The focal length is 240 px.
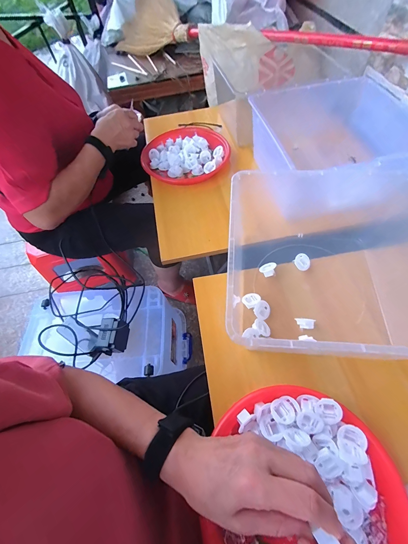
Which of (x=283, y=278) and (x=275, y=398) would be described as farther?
(x=283, y=278)

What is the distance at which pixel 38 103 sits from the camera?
0.445m

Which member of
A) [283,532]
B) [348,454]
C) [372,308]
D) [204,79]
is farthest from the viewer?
[204,79]

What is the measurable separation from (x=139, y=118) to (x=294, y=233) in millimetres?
496

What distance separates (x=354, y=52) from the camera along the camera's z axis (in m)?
0.681

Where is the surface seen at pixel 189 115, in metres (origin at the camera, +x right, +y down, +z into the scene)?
(-0.049, -0.526, 0.814)

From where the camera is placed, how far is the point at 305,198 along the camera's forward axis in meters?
0.530

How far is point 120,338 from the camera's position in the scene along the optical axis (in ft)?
2.209

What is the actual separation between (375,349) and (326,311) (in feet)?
0.588

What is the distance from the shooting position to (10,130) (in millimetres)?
408

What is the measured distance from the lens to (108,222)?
61.3cm

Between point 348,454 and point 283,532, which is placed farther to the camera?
point 348,454

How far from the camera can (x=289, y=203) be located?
1.783ft

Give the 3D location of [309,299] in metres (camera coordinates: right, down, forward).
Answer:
(0.196, 0.051, 0.452)

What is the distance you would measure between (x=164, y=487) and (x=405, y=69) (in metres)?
0.964

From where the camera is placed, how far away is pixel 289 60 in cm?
75.6

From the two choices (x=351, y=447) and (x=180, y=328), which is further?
(x=180, y=328)

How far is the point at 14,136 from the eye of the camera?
1.359ft

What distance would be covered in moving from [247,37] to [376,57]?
372mm

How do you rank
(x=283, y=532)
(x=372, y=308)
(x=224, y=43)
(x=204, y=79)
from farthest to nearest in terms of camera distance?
1. (x=204, y=79)
2. (x=224, y=43)
3. (x=372, y=308)
4. (x=283, y=532)

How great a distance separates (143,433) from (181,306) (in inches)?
28.73

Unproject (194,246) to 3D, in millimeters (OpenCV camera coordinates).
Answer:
(-21, -55, 529)

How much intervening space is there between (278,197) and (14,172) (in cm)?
51.7
